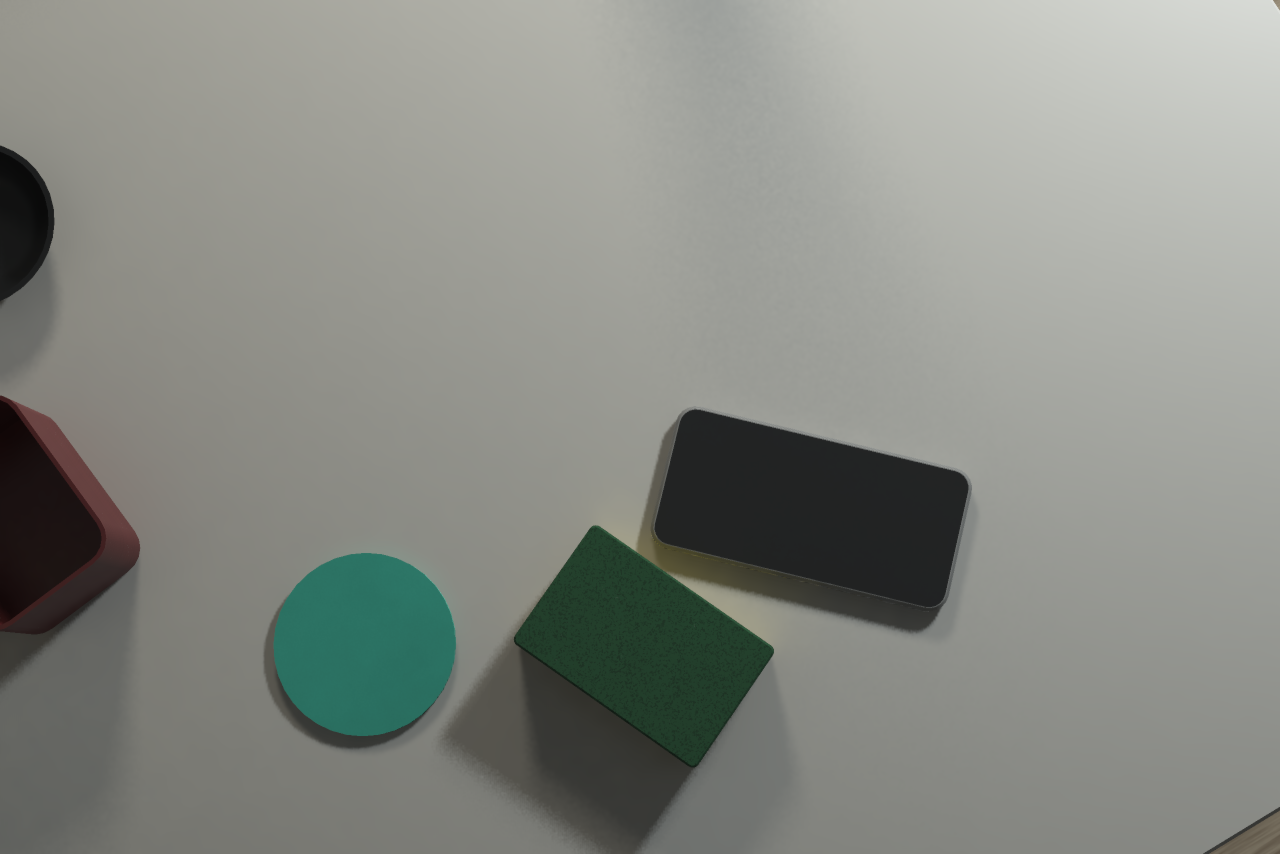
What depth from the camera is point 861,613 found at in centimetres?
94.0

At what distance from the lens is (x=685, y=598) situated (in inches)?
35.87

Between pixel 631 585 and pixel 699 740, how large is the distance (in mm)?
80

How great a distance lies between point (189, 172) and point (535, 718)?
0.33 metres

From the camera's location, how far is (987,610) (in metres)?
0.94

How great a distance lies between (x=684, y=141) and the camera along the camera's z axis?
97.5 cm

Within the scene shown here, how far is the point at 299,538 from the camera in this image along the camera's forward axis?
3.114 feet

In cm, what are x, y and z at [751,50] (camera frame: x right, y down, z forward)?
(5.8, -19.4, 98.1)

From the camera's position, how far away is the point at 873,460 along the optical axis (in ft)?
3.09

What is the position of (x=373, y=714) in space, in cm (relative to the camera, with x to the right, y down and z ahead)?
(-13.1, 14.1, 93.2)

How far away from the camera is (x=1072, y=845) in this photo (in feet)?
3.03

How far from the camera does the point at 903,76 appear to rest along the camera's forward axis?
3.209 feet

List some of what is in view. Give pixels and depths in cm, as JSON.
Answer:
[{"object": "coaster", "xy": [364, 644], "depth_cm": 93.7}]

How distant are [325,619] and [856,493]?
0.27 meters

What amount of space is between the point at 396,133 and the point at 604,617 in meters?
0.27
